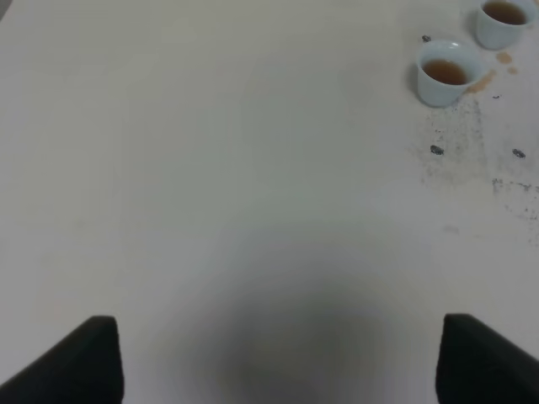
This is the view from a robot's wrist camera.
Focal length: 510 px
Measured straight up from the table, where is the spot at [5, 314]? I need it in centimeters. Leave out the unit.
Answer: 0.0
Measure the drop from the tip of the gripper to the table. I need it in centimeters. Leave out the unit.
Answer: 21.8
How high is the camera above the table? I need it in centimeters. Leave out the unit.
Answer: 33.8
